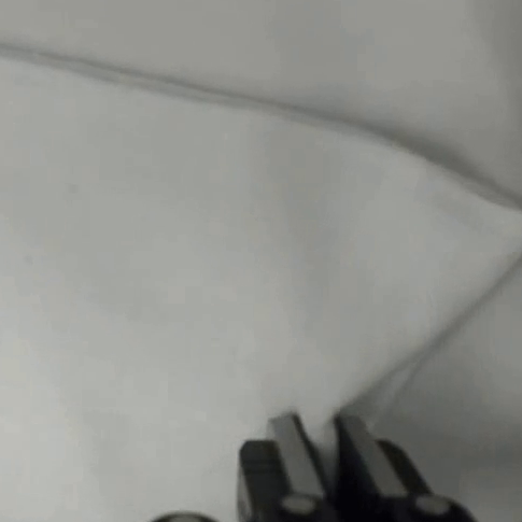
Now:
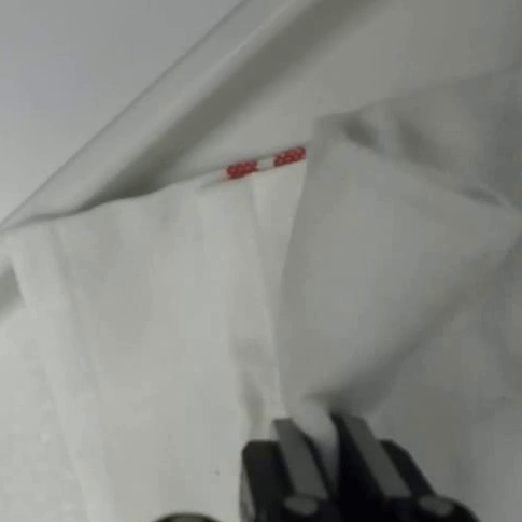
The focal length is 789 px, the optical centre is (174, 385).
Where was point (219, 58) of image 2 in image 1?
out of view
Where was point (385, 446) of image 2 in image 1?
on the gripper
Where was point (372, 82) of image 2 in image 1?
out of view
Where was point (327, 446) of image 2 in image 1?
on the gripper
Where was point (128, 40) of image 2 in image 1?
out of view
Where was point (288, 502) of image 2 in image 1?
on the gripper
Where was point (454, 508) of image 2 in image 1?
on the gripper
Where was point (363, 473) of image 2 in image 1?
on the gripper
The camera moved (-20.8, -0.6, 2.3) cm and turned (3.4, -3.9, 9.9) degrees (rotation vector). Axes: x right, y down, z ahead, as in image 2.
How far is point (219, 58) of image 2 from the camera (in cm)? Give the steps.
Match in image 1: out of view, so can't triangulate
Estimated depth ≈ 21.2 cm
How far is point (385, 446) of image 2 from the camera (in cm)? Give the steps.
Match in image 1: it moves with the camera, so can't triangulate
Estimated depth ≈ 15.7 cm
